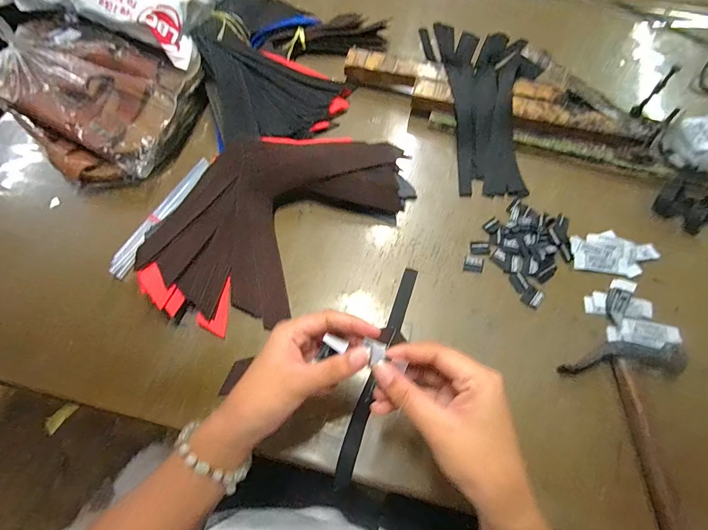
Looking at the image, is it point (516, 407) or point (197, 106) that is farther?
point (197, 106)

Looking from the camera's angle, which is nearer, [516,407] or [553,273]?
[516,407]

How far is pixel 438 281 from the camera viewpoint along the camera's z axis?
45.3cm

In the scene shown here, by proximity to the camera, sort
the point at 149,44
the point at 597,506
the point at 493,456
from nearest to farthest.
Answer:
the point at 493,456 < the point at 597,506 < the point at 149,44

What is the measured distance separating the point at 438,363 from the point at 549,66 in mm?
523

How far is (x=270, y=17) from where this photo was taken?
624mm

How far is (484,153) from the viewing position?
20.23 inches

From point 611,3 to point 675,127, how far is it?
37.6 cm

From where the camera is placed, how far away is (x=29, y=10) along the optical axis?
20.75 inches

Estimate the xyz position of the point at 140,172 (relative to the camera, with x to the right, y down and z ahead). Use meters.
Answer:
(-0.277, -0.120, 0.481)

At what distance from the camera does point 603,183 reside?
51.9 centimetres

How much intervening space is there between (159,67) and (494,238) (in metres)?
0.506

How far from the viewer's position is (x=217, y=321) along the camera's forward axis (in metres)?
0.427

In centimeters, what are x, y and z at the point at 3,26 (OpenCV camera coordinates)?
(-48.1, -32.8, 50.7)

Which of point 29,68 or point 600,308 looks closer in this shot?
point 600,308

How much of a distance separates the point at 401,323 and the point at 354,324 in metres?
0.164

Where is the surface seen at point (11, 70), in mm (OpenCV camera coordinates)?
(-475, -271, 513)

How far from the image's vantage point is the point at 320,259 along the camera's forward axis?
0.468m

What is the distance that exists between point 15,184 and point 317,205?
522 mm

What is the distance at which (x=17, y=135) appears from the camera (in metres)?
0.580

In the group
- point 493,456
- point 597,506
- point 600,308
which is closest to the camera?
point 493,456

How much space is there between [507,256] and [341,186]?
229 mm

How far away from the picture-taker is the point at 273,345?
0.282 meters
